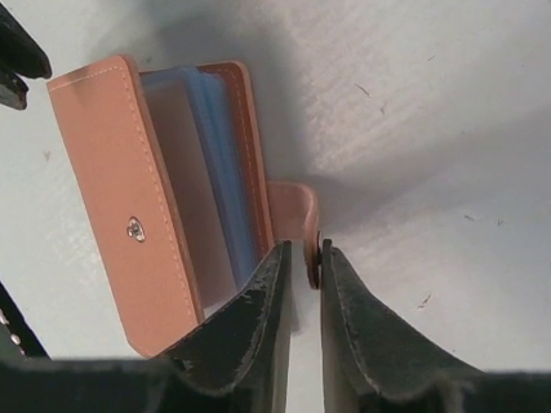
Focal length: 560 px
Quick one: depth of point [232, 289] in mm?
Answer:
Point [232, 289] lies at roughly 191 millimeters from the camera.
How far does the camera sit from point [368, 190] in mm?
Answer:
From the viewpoint of this photo, point [368, 190] is 174 millimeters away.
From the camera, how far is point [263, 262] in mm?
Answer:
The z-distance from the camera to point [263, 262] is 130 millimeters.
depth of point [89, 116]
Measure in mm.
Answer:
From the viewpoint of this photo, point [89, 116] is 173 millimeters away.
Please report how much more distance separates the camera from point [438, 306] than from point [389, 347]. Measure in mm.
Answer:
Compared with point [389, 347], point [438, 306] is farther from the lens by 96 millimeters.
